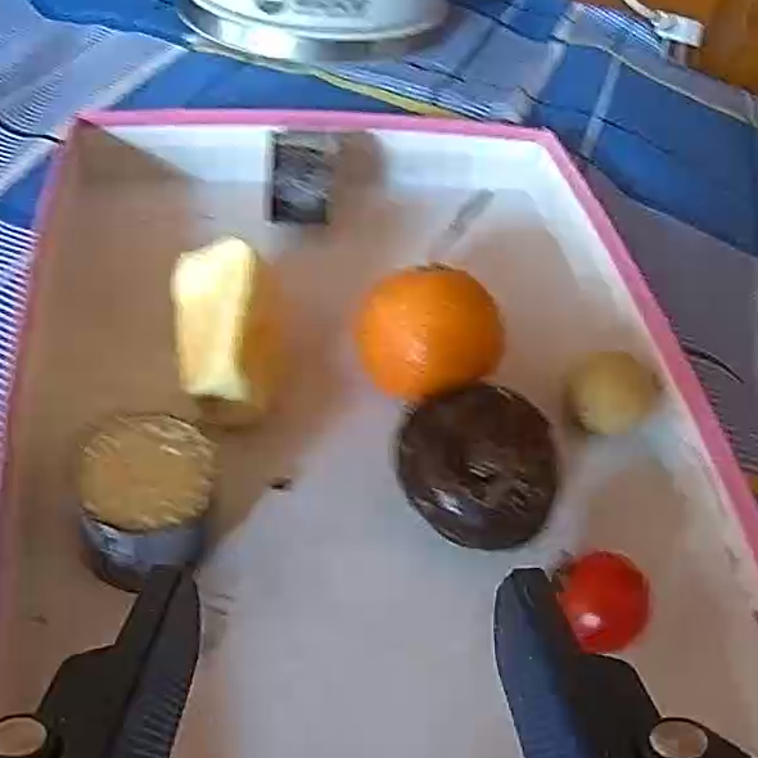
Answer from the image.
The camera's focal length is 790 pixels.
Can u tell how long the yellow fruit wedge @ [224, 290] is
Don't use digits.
five centimetres
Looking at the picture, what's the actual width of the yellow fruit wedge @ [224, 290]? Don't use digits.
three centimetres
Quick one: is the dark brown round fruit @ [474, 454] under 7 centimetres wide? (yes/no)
yes
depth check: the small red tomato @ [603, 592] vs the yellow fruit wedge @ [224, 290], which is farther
the yellow fruit wedge
